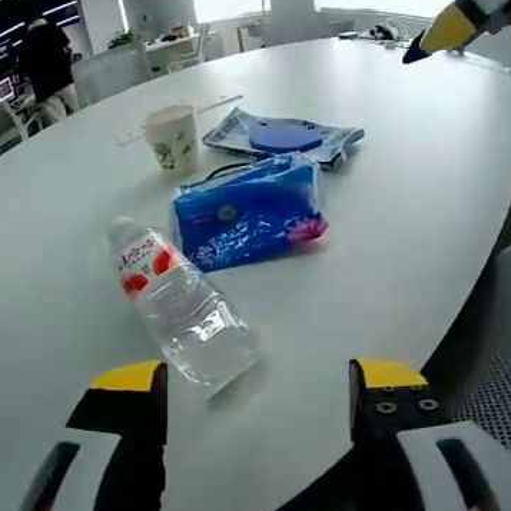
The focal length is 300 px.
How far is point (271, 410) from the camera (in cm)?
16.5
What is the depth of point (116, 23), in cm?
434.4
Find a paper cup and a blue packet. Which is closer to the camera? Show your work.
Paper cup: pixel (171, 139), depth ~ 35.4 cm
Blue packet: pixel (244, 215), depth ~ 27.3 cm
Depths: 27.3 < 35.4
Closer to the camera: blue packet
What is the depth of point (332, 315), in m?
0.21
